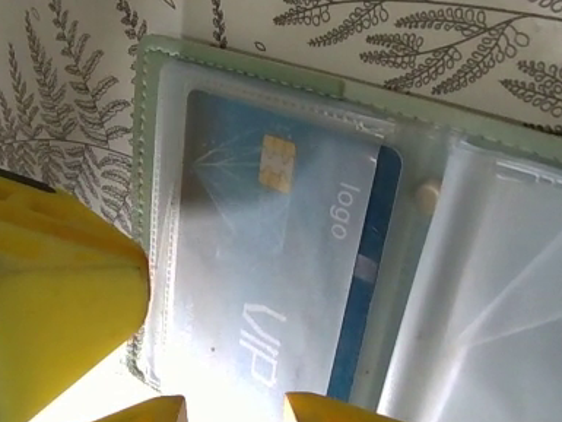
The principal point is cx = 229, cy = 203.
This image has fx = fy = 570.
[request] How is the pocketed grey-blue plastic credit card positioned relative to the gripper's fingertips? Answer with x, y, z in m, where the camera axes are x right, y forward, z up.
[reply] 0.012, 0.034, 0.037
